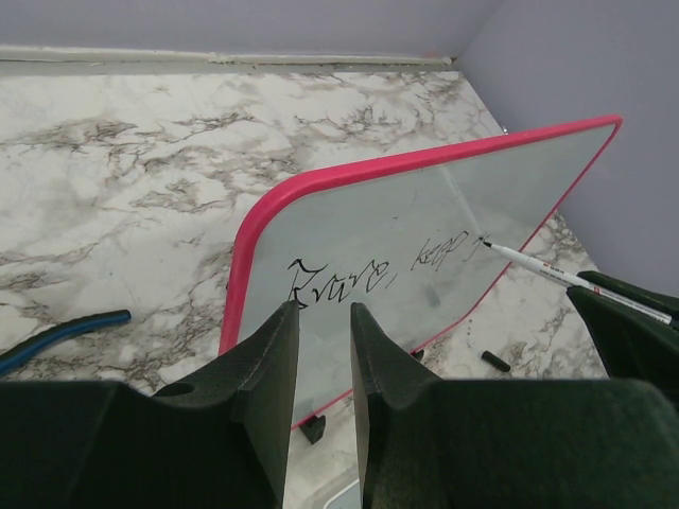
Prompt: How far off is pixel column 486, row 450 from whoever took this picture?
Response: Measured from the camera, pixel column 486, row 450 is 3.0 centimeters away.

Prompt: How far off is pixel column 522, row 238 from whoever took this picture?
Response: Measured from the camera, pixel column 522, row 238 is 39.5 centimeters away.

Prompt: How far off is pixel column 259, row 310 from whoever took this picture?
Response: Measured from the camera, pixel column 259, row 310 is 17.8 centimeters away.

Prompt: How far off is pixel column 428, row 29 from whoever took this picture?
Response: Measured from the camera, pixel column 428, row 29 is 75.1 centimeters away.

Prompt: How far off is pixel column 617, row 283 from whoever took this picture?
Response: Measured from the camera, pixel column 617, row 283 is 27.9 centimeters away.

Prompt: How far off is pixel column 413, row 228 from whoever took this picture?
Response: Measured from the camera, pixel column 413, row 228 is 21.9 centimeters away.

